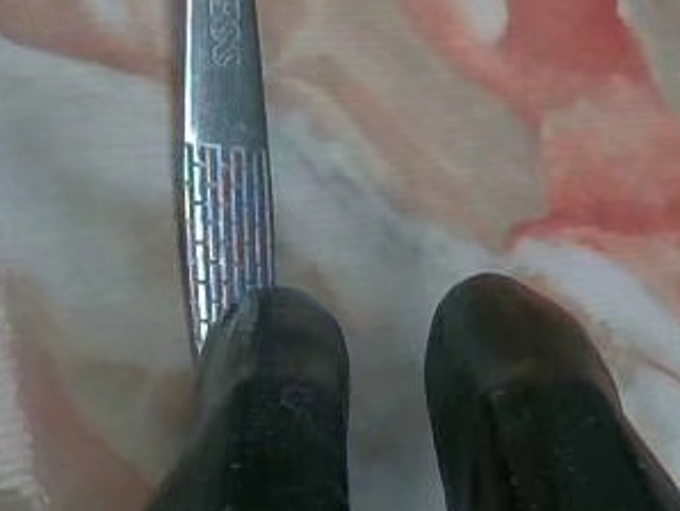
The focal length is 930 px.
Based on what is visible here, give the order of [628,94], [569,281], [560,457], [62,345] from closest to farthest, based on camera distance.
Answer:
[560,457], [62,345], [569,281], [628,94]

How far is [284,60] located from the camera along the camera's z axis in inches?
5.29

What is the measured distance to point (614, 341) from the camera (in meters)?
0.144

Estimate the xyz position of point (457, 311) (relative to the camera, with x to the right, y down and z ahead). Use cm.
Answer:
(1.3, 0.6, 10.1)

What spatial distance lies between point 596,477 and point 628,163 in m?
0.103

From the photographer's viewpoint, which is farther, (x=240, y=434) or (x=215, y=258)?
(x=215, y=258)

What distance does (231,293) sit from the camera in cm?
11.8

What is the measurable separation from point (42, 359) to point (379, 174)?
0.181 feet

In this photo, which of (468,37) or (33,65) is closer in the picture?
(33,65)

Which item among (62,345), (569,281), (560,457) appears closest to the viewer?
(560,457)

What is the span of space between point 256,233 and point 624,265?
64 mm

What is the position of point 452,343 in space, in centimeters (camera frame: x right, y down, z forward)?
(1.2, 0.9, 9.5)

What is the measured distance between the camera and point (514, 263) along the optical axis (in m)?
0.140

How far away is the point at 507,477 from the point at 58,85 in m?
0.080

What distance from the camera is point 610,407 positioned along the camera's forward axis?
0.074 m

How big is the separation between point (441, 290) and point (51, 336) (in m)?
0.055

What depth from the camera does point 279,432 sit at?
73 millimetres

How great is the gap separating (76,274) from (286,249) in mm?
28

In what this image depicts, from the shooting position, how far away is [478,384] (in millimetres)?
78

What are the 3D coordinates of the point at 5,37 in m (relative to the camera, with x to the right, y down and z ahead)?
(-0.043, -0.028, 0.117)

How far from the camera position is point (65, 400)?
0.347ft

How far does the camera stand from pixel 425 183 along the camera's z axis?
0.452 feet

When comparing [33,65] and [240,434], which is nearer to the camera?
[240,434]
